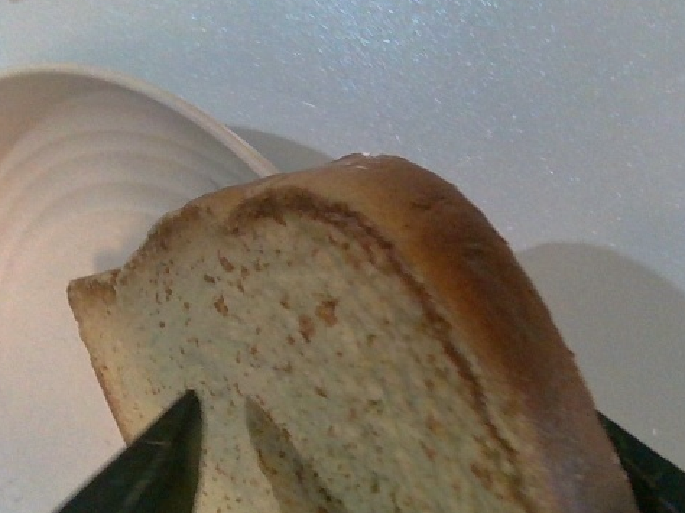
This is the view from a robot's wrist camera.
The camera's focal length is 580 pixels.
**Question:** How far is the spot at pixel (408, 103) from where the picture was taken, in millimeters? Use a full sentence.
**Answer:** The spot at pixel (408, 103) is at a depth of 141 mm.

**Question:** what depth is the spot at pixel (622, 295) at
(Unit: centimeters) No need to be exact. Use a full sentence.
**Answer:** The depth of the spot at pixel (622, 295) is 12 cm.

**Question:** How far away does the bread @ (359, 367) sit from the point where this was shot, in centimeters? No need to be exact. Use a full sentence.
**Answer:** From the lens, the bread @ (359, 367) is about 8 cm away.

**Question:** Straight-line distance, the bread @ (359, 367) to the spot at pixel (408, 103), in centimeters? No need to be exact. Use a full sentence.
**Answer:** The distance of the bread @ (359, 367) from the spot at pixel (408, 103) is about 8 cm.

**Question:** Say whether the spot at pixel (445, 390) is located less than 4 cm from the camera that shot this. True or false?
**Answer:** false

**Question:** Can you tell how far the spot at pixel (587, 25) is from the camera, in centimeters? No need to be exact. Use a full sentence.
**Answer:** Measured from the camera, the spot at pixel (587, 25) is 12 cm away.

